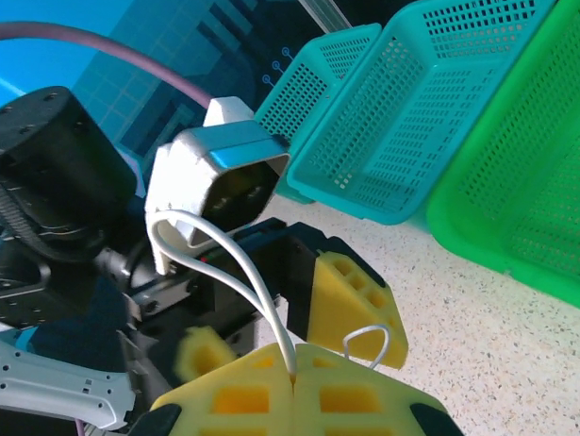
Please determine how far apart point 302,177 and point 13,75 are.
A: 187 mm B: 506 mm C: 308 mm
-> B
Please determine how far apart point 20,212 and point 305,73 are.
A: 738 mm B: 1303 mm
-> A
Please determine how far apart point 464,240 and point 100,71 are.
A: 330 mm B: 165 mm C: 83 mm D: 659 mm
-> D
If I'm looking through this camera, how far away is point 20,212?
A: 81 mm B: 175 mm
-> B
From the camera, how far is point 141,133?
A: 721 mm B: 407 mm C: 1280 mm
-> A
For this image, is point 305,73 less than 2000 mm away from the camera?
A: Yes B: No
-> A
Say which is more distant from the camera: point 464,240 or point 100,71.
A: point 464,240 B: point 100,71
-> B
